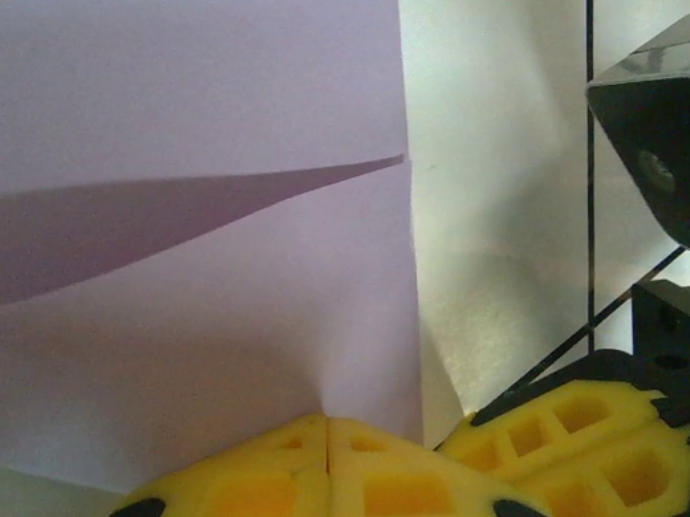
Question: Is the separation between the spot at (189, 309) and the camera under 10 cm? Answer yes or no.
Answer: yes

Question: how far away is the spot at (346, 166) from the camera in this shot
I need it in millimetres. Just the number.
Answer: 91

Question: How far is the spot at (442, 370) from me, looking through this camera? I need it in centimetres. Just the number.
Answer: 11.9

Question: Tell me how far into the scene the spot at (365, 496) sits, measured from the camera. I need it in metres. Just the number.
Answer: 0.071

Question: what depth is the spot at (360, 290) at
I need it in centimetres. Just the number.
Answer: 9.8

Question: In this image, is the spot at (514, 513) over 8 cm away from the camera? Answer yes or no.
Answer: no

